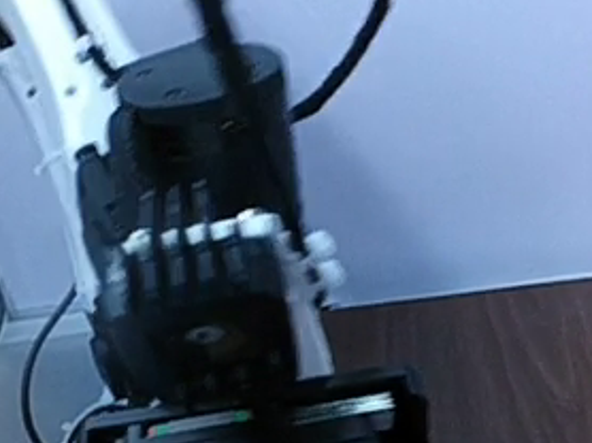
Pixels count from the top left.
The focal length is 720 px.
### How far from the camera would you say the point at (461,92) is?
about 65.2 centimetres

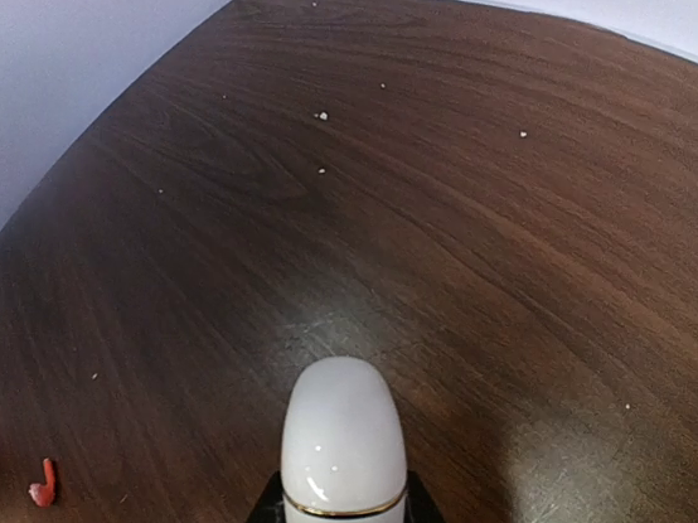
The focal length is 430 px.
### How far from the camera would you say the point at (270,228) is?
about 25.0 centimetres

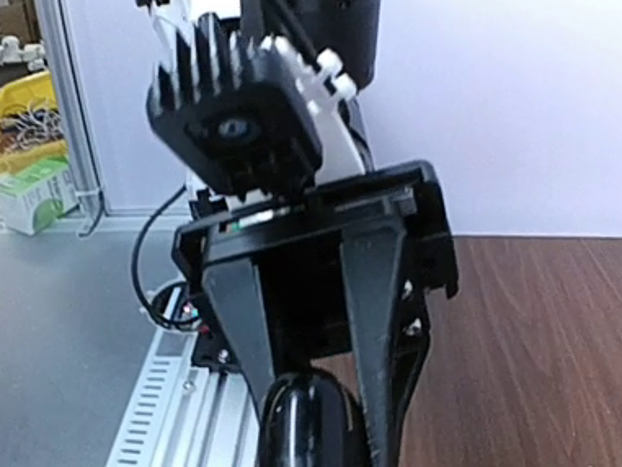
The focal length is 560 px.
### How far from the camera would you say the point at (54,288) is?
about 64.0 centimetres

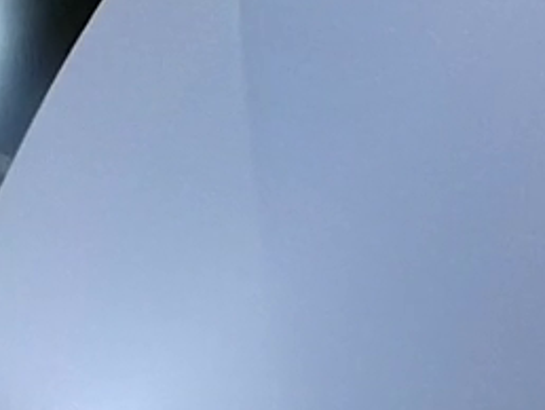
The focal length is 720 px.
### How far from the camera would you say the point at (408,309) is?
about 70.4 centimetres

